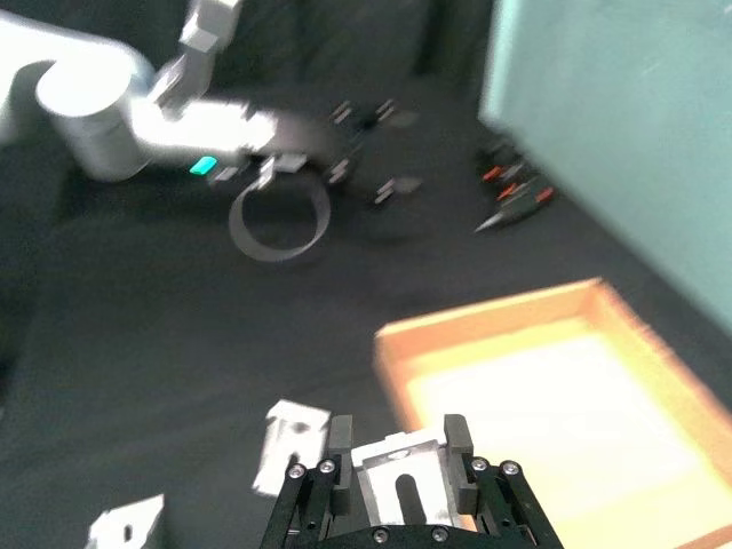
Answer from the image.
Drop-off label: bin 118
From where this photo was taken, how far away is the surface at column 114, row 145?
0.360 m
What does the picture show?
A black gripper holds a metal piece by an open tray on a dark cloth, with similar metal pieces nearby and a white robot arm in the background.
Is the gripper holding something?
Yes, a metal piece.
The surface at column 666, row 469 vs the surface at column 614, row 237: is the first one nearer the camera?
yes
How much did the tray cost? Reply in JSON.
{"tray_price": null, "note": "can't tell from the photo"}
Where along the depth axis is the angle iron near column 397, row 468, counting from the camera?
0.154 m
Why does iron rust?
Iron rusts because it reacts with oxygen and water to form iron oxides.
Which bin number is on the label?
Bin 118
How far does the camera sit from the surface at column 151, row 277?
0.421 m
